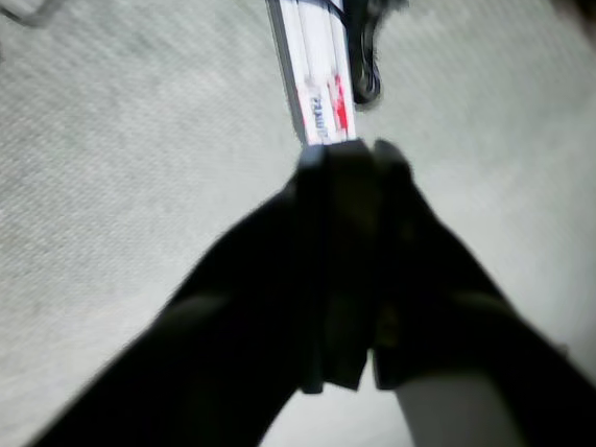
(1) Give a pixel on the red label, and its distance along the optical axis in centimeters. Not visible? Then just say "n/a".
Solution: [340, 106], 64.8 cm
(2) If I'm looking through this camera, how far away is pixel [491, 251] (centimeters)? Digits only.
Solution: 94.0
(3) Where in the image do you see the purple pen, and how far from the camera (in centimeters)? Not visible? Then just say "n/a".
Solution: n/a
